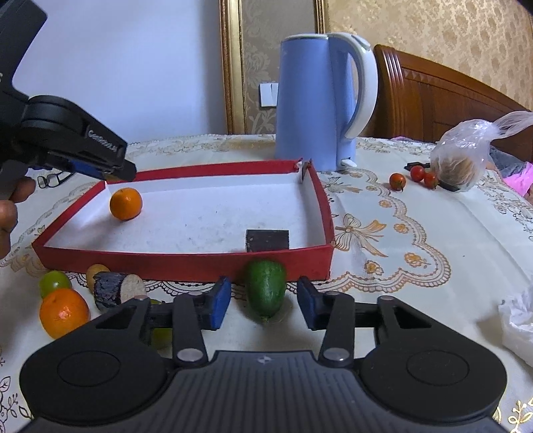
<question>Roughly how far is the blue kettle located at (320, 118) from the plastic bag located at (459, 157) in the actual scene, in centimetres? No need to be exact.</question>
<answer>24 cm</answer>
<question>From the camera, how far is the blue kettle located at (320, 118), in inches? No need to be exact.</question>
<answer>14 in</answer>
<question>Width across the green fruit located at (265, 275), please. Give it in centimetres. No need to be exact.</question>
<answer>3 cm</answer>
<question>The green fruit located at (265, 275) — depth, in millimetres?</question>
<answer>167 mm</answer>
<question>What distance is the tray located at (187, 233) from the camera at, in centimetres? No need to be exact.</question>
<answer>26 cm</answer>
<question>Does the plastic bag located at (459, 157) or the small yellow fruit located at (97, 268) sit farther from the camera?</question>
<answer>The plastic bag</answer>
